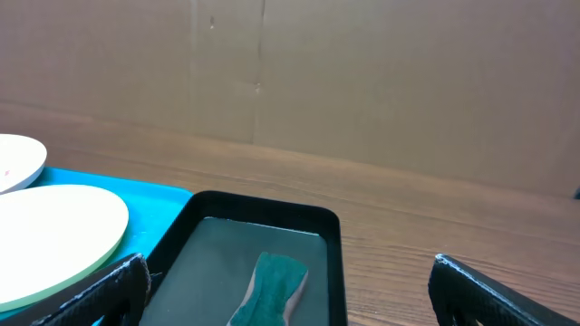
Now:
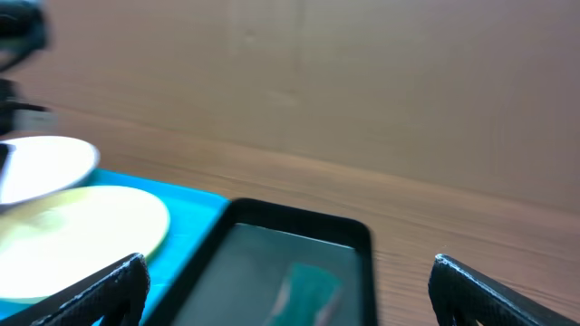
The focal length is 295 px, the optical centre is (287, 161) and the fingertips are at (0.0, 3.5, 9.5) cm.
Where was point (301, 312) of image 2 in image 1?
[270, 299]
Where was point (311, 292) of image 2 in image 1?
[279, 281]
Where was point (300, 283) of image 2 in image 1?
[268, 273]
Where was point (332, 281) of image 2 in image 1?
[300, 268]
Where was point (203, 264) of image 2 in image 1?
[168, 261]
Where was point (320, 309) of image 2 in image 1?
[289, 296]
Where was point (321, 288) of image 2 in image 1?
[289, 276]
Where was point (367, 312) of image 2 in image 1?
[336, 297]
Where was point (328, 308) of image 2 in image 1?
[297, 294]
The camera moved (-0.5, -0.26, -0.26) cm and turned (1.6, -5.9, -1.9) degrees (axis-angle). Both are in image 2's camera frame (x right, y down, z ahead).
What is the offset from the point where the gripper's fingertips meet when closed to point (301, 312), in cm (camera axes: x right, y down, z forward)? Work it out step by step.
Match in image 1: (270, 299)
Lens distortion: small
Without the rotation = (270, 299) rotated by (-1.6, 5.9, 1.9) degrees = (296, 309)
Disparity in x = 296 − 301 = -5 px, too small to triangulate
Depth by eye ≈ 26.1 cm
Right of the camera = (x − centre x) × depth / focal length = (301 − 287) × 26.1 / 295 = 1.2 cm
Down from the camera = (y − centre y) × depth / focal length = (312 − 161) × 26.1 / 295 = 13.4 cm
Offset = (right, down, depth) − fingertips = (1.2, 13.4, 26.1) − (0.0, 3.5, 9.5) = (1.2, 9.9, 16.6) cm
Between the fingers? no
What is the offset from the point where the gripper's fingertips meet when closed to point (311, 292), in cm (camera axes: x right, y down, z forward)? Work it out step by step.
Match in image 1: (279, 281)
Lens distortion: small
Without the rotation = (279, 281) rotated by (-1.6, 5.9, 1.9) degrees = (305, 291)
Disparity in x = 305 − 311 = -6 px, too small to triangulate
Depth by eye ≈ 28.1 cm
Right of the camera = (x − centre x) × depth / focal length = (311 − 287) × 28.1 / 295 = 2.3 cm
Down from the camera = (y − centre y) × depth / focal length = (292 − 161) × 28.1 / 295 = 12.5 cm
Offset = (right, down, depth) − fingertips = (2.3, 12.5, 28.1) − (0.0, 3.5, 9.5) = (2.3, 9.0, 18.6) cm
Between the fingers? no
